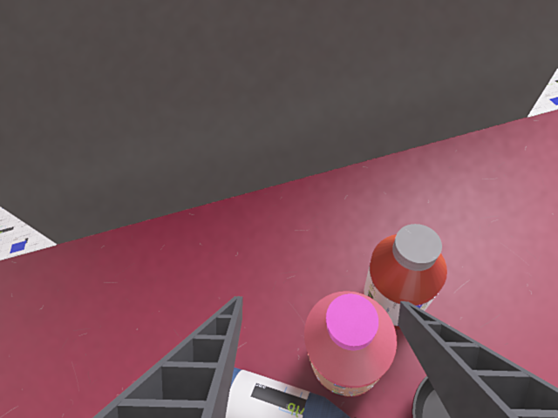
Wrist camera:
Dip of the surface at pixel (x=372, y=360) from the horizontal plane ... 56°
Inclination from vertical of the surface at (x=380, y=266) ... 32°
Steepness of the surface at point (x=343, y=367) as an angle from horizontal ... 56°
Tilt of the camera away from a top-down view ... 34°
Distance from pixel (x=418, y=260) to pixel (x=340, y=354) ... 8 centimetres
